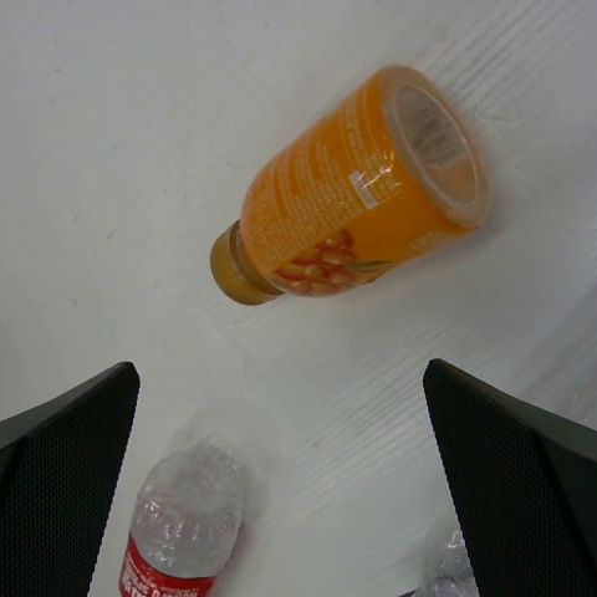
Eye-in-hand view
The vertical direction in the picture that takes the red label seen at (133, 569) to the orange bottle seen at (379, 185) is up.
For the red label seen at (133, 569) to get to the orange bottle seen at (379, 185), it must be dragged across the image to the right.
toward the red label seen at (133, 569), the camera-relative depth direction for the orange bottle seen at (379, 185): farther
